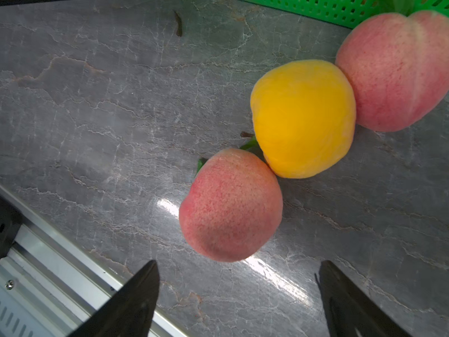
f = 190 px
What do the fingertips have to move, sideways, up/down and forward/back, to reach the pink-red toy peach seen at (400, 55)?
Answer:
I'd say 96 mm right, 92 mm up and 65 mm forward.
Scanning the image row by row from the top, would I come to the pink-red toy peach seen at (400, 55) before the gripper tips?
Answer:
Yes.
